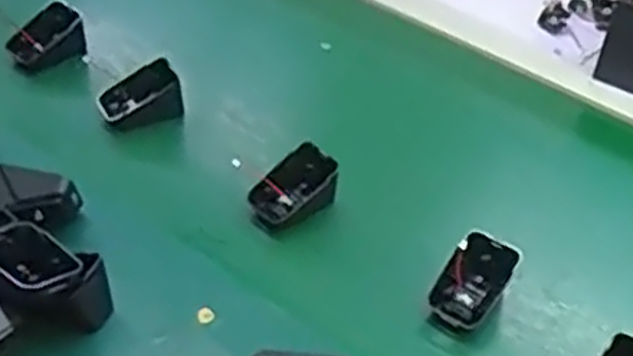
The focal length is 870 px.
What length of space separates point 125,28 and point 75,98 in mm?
80

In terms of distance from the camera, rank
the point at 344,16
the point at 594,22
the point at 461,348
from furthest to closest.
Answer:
the point at 594,22, the point at 344,16, the point at 461,348

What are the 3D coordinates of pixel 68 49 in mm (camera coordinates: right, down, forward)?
(-224, -115, 811)

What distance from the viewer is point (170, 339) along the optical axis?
1.878 ft

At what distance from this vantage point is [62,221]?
63.1cm

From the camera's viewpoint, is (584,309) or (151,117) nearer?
(584,309)

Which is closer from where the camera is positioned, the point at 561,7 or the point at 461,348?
the point at 461,348

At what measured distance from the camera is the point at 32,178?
615mm

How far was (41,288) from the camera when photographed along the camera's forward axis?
53.0cm

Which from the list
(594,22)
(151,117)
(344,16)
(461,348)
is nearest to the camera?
(461,348)

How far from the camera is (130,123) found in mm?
744

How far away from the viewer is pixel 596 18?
0.929 meters

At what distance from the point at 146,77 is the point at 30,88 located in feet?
0.409

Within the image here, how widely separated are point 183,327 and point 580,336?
0.890 ft

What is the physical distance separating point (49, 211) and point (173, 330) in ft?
0.427

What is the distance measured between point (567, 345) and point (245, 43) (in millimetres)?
434

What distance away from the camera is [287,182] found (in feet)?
2.205

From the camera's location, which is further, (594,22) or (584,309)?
(594,22)

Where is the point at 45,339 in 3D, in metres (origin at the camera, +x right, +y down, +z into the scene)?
(-0.173, 0.103, 0.561)

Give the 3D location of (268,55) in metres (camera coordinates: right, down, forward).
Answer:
(-0.046, -0.118, 0.856)

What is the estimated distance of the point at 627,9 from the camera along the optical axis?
0.787m

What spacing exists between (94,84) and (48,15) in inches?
3.08

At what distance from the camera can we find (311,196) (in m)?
0.658
